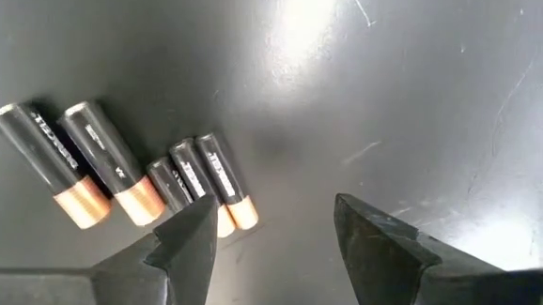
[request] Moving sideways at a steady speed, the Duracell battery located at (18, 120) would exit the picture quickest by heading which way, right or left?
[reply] left
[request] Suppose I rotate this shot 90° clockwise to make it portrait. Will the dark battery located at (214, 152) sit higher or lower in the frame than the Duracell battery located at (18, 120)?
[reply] lower
